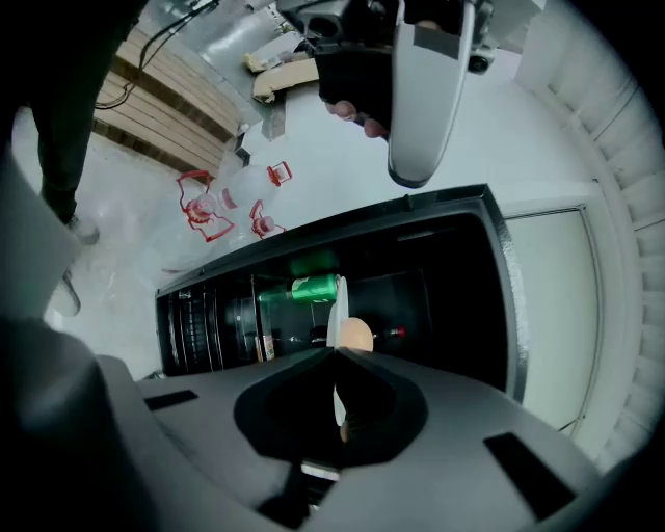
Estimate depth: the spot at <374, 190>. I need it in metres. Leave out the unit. 0.692
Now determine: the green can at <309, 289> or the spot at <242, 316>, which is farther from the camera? spot at <242, 316>
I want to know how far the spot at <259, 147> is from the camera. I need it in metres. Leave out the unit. 1.019
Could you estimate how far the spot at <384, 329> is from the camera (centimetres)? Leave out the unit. 37.5
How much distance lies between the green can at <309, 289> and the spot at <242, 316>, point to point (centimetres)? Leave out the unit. 41.0
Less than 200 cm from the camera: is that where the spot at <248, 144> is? Yes
